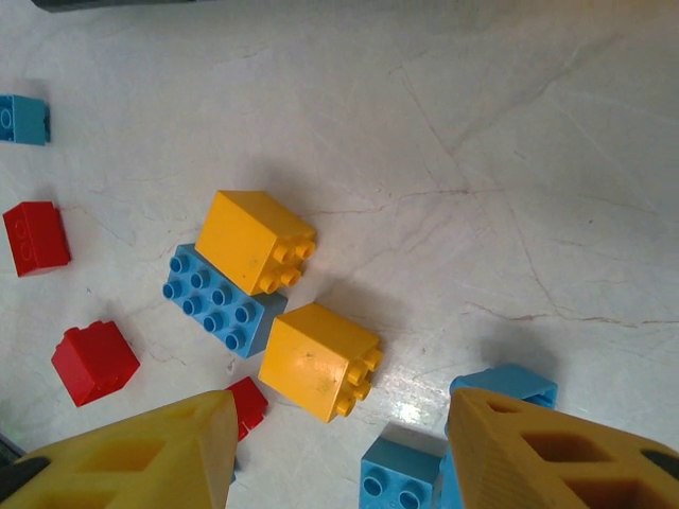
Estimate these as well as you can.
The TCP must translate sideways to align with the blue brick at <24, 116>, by 21.3 cm left.
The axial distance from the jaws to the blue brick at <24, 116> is 22.5 cm.
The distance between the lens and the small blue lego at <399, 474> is 17.1 cm.
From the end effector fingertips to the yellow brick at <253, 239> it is 10.2 cm.
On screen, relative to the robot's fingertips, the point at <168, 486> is lower.
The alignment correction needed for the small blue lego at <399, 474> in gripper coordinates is 2.5 cm right and 8.4 cm down.
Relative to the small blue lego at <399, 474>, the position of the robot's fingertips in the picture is higher.
